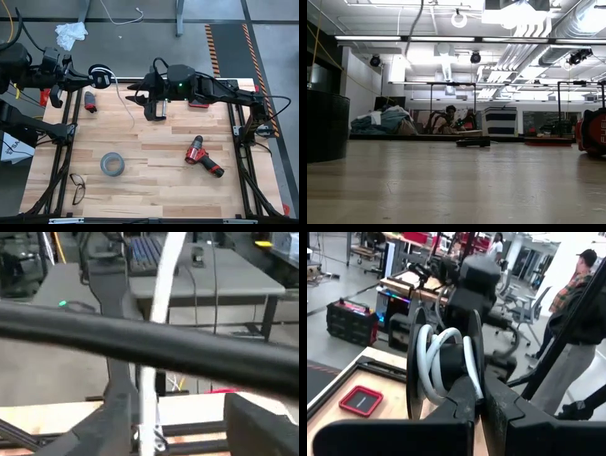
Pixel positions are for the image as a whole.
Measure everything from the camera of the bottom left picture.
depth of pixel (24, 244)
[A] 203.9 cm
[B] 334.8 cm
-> [B] 334.8 cm
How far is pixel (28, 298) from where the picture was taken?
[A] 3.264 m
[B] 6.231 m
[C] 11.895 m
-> [A] 3.264 m
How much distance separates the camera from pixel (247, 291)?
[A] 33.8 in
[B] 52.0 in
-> [A] 33.8 in
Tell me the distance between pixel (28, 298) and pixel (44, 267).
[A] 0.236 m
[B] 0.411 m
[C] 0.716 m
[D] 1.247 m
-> [B] 0.411 m
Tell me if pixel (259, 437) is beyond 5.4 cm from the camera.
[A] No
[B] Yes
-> [B] Yes
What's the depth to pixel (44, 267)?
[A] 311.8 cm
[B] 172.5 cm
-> [A] 311.8 cm
